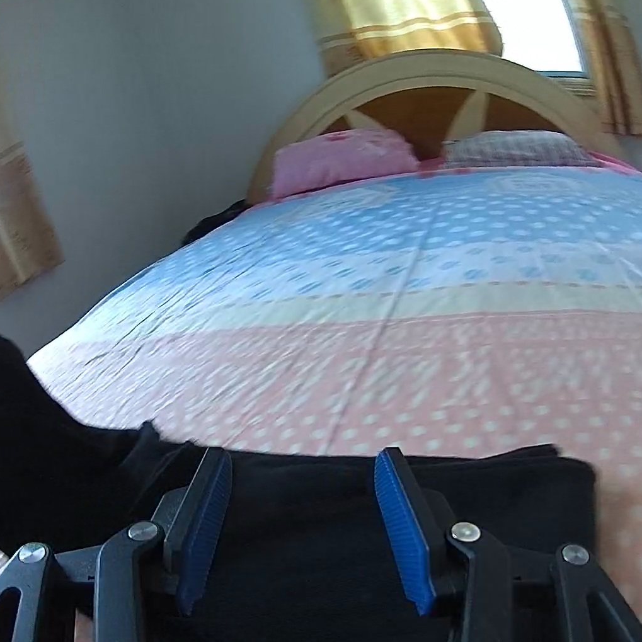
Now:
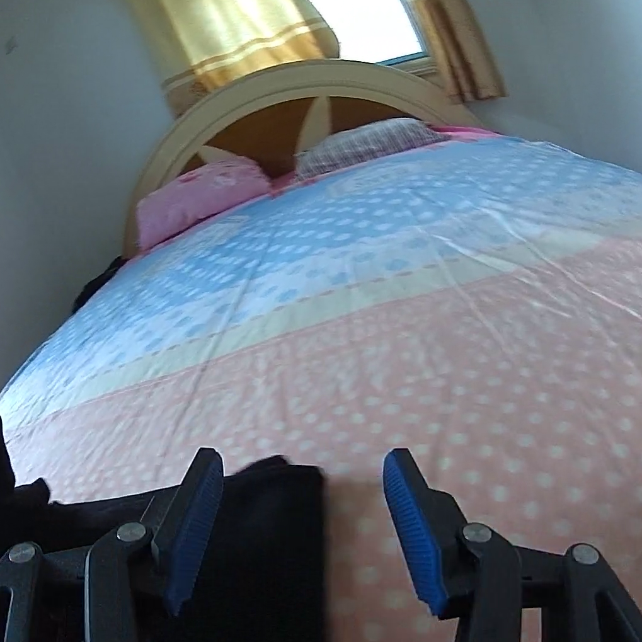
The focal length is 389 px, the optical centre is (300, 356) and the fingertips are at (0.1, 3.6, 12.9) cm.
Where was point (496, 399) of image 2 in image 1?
out of view
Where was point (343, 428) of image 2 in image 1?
[582, 428]
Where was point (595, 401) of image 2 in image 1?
out of view
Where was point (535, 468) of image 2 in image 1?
out of view
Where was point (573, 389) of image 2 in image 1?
out of view
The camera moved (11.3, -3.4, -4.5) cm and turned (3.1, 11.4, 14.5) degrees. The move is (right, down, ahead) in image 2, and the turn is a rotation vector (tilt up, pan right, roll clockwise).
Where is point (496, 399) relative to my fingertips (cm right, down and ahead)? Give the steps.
Match in image 1: out of view, so can't triangulate
Depth: about 22.7 cm
Right of the camera: about 12.6 cm
Down from the camera: about 2.8 cm
From the fingertips = (right, down, depth) - fingertips = (12.6, 2.8, 22.7) - (0.1, 3.6, 12.9) = (12.5, -0.8, 9.8) cm
Between the fingers? no
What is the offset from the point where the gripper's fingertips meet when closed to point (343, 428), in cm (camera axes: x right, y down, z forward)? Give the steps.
Match in image 1: (582, 428)
Lens distortion: too large to triangulate
Depth: about 26.8 cm
Right of the camera = (x - centre x) * depth / focal length = (343 - 300) * 26.8 / 389 = 3.0 cm
Down from the camera = (y - centre y) * depth / focal length = (428 - 356) * 26.8 / 389 = 5.0 cm
From the fingertips = (right, down, depth) - fingertips = (3.0, 5.0, 26.8) - (0.1, 3.6, 12.9) = (2.9, 1.4, 13.9) cm
Between the fingers? no
